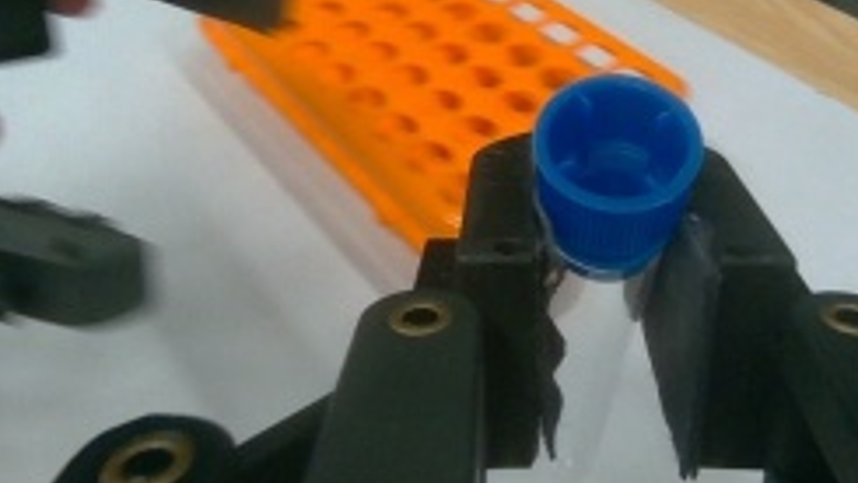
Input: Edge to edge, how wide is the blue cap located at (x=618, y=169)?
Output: 0.7 inches
